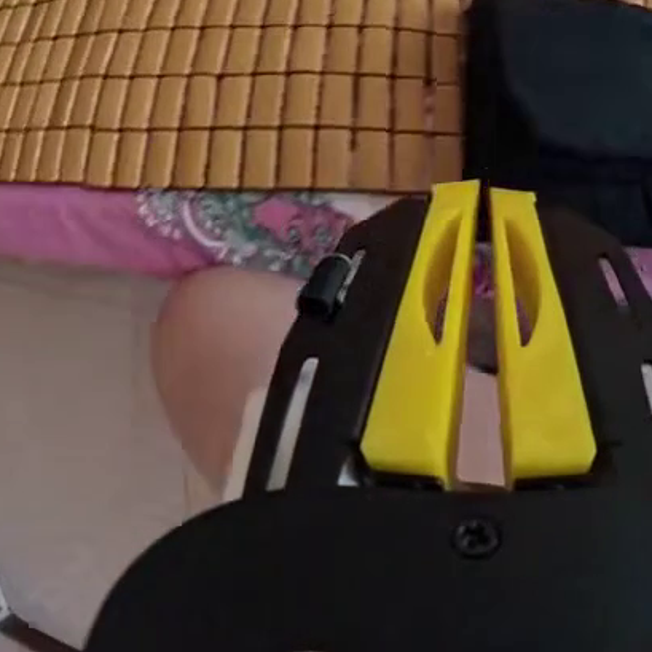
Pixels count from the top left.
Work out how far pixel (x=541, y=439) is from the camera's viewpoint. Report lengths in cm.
~6.5cm
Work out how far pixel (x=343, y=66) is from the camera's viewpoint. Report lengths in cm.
~26.9cm
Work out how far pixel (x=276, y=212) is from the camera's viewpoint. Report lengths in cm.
~28.9cm
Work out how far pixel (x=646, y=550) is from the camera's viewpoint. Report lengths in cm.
~4.5cm
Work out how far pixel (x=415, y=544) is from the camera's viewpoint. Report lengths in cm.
~5.6cm
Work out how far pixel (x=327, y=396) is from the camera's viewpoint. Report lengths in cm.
~7.9cm
